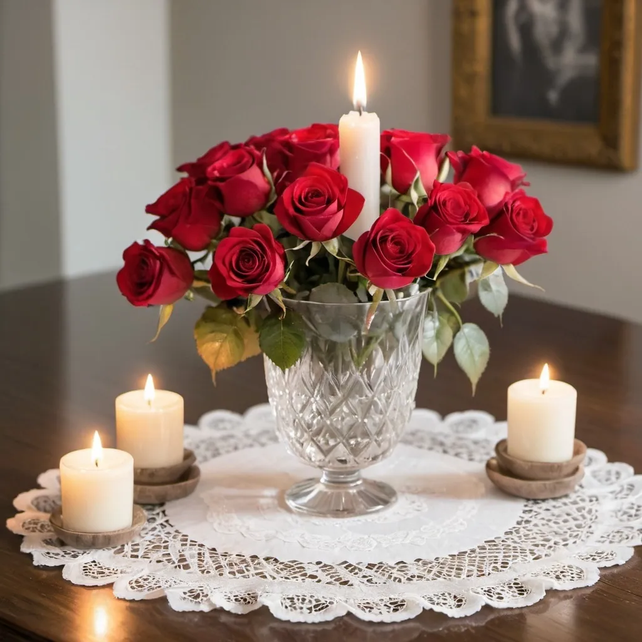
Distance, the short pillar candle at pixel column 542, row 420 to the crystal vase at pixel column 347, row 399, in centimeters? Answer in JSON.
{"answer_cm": 18.4}
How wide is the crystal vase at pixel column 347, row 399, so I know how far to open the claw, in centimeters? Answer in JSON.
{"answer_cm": 13.0}
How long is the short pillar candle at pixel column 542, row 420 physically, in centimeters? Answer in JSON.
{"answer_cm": 8.8}
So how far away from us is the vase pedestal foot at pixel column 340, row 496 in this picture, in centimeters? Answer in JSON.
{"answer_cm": 148.6}
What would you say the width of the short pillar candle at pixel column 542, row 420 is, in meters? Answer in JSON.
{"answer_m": 0.060}
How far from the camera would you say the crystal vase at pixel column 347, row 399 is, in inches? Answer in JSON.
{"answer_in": 56.2}
